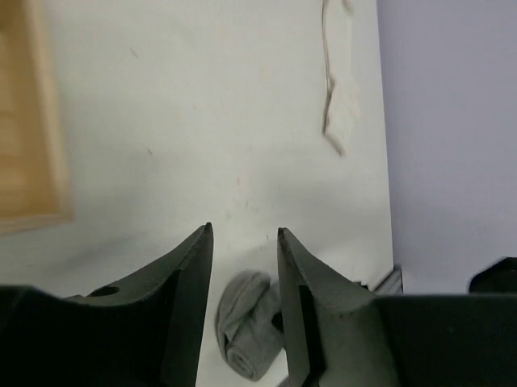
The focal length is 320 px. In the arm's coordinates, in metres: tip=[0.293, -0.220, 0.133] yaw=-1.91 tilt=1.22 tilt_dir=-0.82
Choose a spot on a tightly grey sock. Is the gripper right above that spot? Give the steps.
Tightly grey sock: at (250, 342)
Spot straight below the gripper: (114, 229)
Offset right in the picture ≈ 0.123 m
Offset up in the picture ≈ -0.104 m
Picture right, in the arm's axes = (cos(yaw), sin(yaw)) = (cos(-1.91), sin(-1.91)) = (-0.333, -0.943)
Picture up, in the arm's axes = (-sin(yaw), cos(yaw)) = (0.943, -0.333)
Move = offset right × picture right + offset up × picture up = 0.123 × (-0.333, -0.943) + (-0.104) × (0.943, -0.333) = (-0.139, -0.081) m
Target = tip + move = (0.293, -0.220) + (-0.139, -0.081) = (0.154, -0.301) m
Distance to move = √((-0.139)² + (-0.081)²) = 0.161 m
Lined up (within 0.02 m)? 0.161 ≥ 0.02, so no
